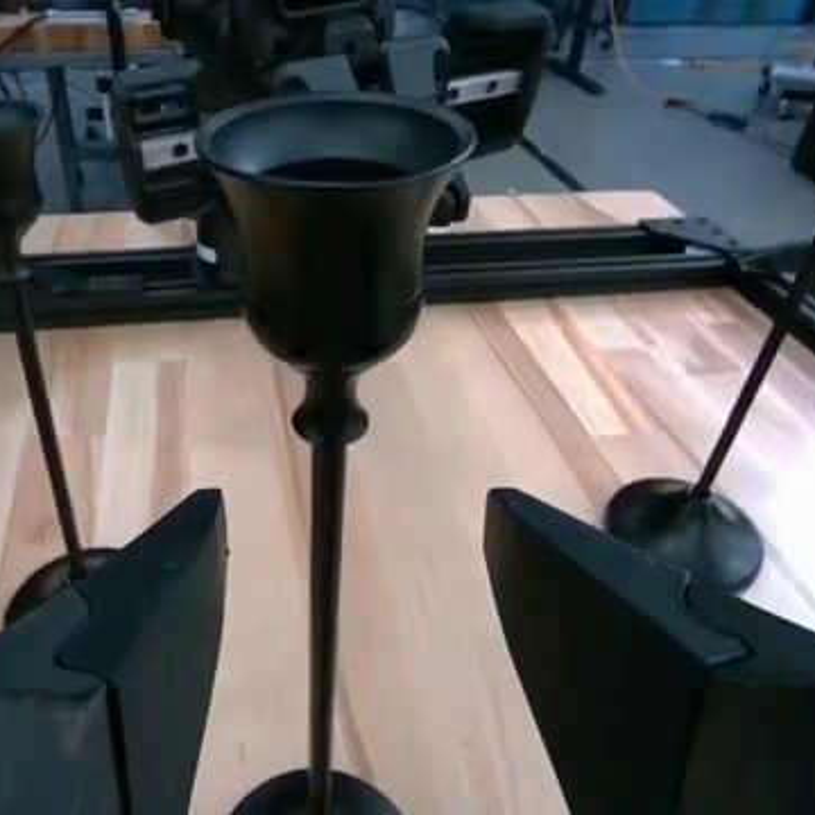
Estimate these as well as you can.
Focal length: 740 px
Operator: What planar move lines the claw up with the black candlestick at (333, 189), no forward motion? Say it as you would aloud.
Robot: Left seven millimetres / up fifty millimetres.
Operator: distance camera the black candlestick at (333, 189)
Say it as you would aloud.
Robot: Eighty millimetres.
